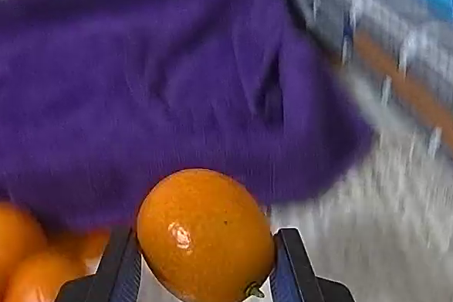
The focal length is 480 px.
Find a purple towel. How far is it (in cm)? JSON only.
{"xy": [56, 101], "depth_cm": 29.2}
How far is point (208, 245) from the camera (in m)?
0.106
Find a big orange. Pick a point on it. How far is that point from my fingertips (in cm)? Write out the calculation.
Where the fingertips would meet: at (208, 251), depth ~ 12.9 cm
Big orange: at (206, 241), depth ~ 10.6 cm
Forward = object depth - fingertip depth = 10.6 - 12.9 = -2.3 cm
Right of the fingertips ~ -0.1 cm
Down from the fingertips ~ -0.9 cm
Total distance = sqrt(forward**2 + right**2 + down**2) = sqrt((-2.3)**2 + (-0.1)**2 + (-0.9)**2) = 2.5 cm
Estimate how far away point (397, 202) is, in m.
0.201
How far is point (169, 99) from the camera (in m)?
0.275
